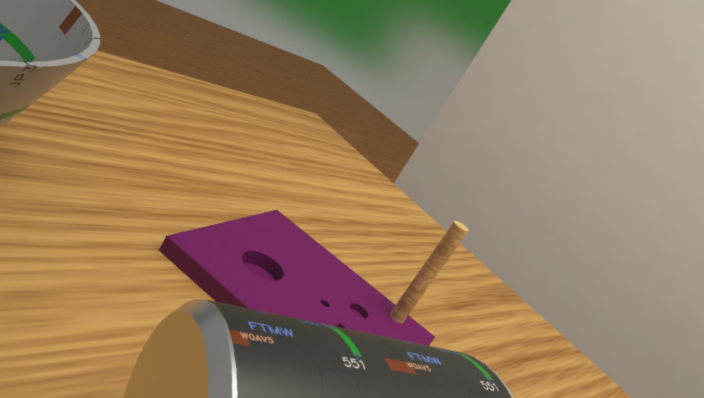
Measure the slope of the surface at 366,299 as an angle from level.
0 deg

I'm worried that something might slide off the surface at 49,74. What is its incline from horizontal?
67 deg

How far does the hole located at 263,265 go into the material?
0.8 cm

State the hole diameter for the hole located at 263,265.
2.5 cm

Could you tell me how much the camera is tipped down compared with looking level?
19 deg

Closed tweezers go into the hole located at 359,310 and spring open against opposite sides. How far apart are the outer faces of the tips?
1.2 cm

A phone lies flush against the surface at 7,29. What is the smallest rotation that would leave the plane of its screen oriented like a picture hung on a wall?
26 deg

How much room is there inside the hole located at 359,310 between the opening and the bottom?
0.4 cm

